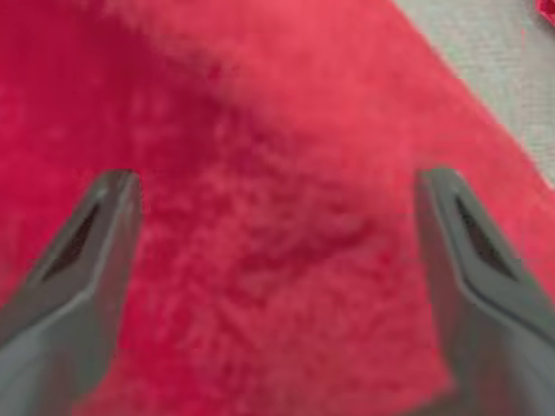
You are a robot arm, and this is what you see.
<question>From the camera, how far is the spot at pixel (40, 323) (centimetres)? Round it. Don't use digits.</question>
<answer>eight centimetres</answer>
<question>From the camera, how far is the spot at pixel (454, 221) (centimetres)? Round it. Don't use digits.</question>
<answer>ten centimetres</answer>
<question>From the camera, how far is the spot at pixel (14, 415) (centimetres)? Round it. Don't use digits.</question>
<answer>seven centimetres</answer>
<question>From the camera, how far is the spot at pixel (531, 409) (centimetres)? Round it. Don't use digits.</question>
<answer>seven centimetres</answer>
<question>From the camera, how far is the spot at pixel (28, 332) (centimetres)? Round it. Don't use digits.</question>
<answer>eight centimetres</answer>
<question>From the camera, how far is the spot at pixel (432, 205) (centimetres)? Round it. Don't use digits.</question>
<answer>ten centimetres</answer>
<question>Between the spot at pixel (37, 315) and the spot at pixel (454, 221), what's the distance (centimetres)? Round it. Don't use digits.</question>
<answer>six centimetres</answer>
